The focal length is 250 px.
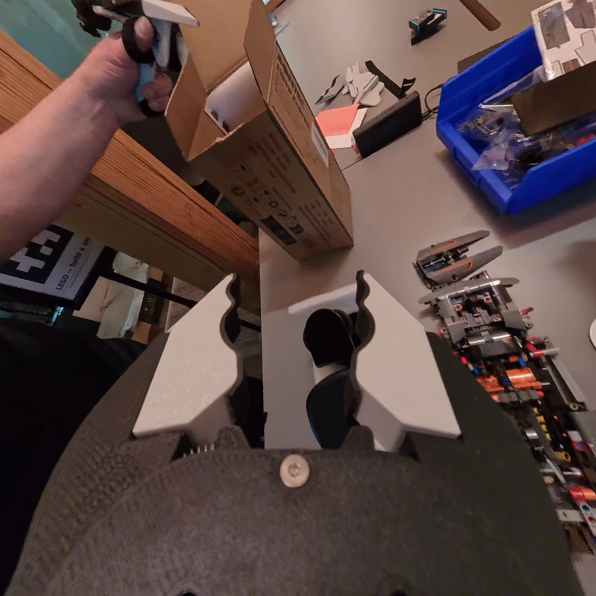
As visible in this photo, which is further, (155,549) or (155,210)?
(155,210)

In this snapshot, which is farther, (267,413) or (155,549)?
(267,413)

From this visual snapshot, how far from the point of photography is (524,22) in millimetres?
468

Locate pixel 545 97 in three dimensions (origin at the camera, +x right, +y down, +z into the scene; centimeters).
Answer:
(31.2, -25.3, 31.5)

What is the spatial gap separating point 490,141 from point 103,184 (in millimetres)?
656

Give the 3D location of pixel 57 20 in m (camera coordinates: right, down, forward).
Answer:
(-2.491, -2.873, 2.587)

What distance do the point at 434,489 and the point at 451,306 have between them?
1.033 feet

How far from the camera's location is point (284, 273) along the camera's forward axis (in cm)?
55.2

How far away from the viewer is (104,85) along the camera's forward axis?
1.042 feet

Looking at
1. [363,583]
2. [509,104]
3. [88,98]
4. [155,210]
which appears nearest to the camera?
[363,583]

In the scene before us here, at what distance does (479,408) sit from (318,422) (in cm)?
25.9

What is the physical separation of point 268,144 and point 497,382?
1.278 feet

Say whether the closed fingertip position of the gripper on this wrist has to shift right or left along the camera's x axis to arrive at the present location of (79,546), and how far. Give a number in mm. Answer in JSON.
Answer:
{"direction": "left", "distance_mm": 37}

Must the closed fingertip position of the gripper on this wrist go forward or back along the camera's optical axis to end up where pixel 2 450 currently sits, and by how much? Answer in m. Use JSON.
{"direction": "forward", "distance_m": 0.075}

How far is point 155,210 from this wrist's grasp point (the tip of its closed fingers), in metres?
0.52

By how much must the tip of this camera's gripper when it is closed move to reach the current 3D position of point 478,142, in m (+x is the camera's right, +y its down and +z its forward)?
(0.293, -0.237, 0.254)

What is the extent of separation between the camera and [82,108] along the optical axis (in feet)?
1.06

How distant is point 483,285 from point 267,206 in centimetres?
31.4

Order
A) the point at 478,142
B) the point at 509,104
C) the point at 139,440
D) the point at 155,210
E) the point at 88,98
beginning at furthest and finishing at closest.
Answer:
1. the point at 155,210
2. the point at 478,142
3. the point at 509,104
4. the point at 88,98
5. the point at 139,440

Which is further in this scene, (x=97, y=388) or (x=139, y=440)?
(x=97, y=388)

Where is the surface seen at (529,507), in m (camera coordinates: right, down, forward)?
(0.045, 0.040, 0.048)

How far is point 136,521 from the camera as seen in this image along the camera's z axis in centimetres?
4.3

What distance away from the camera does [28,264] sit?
0.60m

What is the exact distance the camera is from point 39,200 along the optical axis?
13.00 inches

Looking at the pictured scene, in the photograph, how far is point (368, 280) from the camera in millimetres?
122

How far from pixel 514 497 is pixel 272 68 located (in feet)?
1.30

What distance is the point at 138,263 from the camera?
2.17 metres
